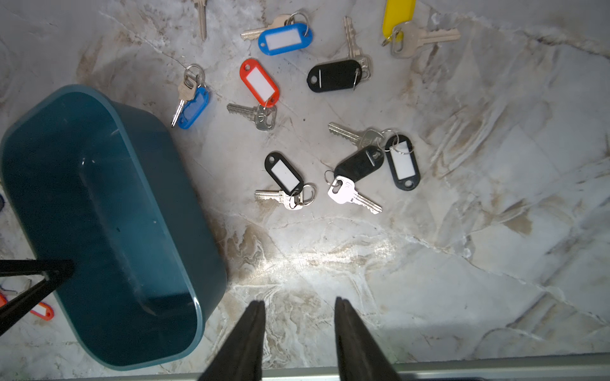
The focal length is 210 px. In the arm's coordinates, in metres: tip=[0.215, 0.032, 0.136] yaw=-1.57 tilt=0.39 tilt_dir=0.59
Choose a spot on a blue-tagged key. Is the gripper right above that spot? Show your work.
Blue-tagged key: at (193, 107)
Going straight down, the gripper lands at: (330, 226)
Error right in the image ≈ -0.143 m
Error up in the image ≈ 0.110 m
Image right, in the arm's axes = (cos(yaw), sin(yaw)) = (cos(-1.57), sin(-1.57)) = (0.001, -1.000)
Image up, in the arm's axes = (-sin(yaw), cos(yaw)) = (1.000, 0.001)
Move = error right × image right + error up × image up = -0.143 × (0.001, -1.000) + 0.110 × (1.000, 0.001) = (0.110, 0.143) m
New position = tip + move = (0.215, 0.032) + (0.110, 0.143) = (0.325, 0.175) m
Length of the move = √(0.110² + 0.143²) = 0.180 m
Lined up (within 0.02 m)? 0.180 ≥ 0.02, so no
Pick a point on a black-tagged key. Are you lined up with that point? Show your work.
Black-tagged key: at (278, 167)
Going straight down, the gripper lands at: (330, 226)
Error right in the image ≈ -0.052 m
Error up in the image ≈ 0.054 m
Image right, in the arm's axes = (cos(yaw), sin(yaw)) = (cos(-1.57), sin(-1.57)) = (0.001, -1.000)
Image up, in the arm's axes = (-sin(yaw), cos(yaw)) = (1.000, 0.001)
Move = error right × image right + error up × image up = -0.052 × (0.001, -1.000) + 0.054 × (1.000, 0.001) = (0.054, 0.052) m
New position = tip + move = (0.215, 0.032) + (0.054, 0.052) = (0.269, 0.084) m
Length of the move = √(0.054² + 0.052²) = 0.075 m
Lined up (within 0.02 m)? 0.075 ≥ 0.02, so no
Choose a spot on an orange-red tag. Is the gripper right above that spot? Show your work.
Orange-red tag: at (255, 77)
Going straight down, the gripper lands at: (330, 226)
Error right in the image ≈ -0.074 m
Error up in the image ≈ 0.134 m
Image right, in the arm's axes = (cos(yaw), sin(yaw)) = (cos(-1.57), sin(-1.57)) = (0.001, -1.000)
Image up, in the arm's axes = (-sin(yaw), cos(yaw)) = (1.000, 0.001)
Move = error right × image right + error up × image up = -0.074 × (0.001, -1.000) + 0.134 × (1.000, 0.001) = (0.134, 0.074) m
New position = tip + move = (0.215, 0.032) + (0.134, 0.074) = (0.349, 0.106) m
Length of the move = √(0.134² + 0.074²) = 0.153 m
Lined up (within 0.02 m)? 0.153 ≥ 0.02, so no
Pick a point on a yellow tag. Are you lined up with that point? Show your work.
Yellow tag: at (397, 15)
Going straight down, the gripper lands at: (330, 226)
Error right in the image ≈ 0.050 m
Error up in the image ≈ 0.172 m
Image right, in the arm's axes = (cos(yaw), sin(yaw)) = (cos(-1.57), sin(-1.57)) = (0.001, -1.000)
Image up, in the arm's axes = (-sin(yaw), cos(yaw)) = (1.000, 0.001)
Move = error right × image right + error up × image up = 0.050 × (0.001, -1.000) + 0.172 × (1.000, 0.001) = (0.172, -0.050) m
New position = tip + move = (0.215, 0.032) + (0.172, -0.050) = (0.387, -0.018) m
Length of the move = √(0.172² + (-0.050)²) = 0.179 m
Lined up (within 0.02 m)? 0.179 ≥ 0.02, so no
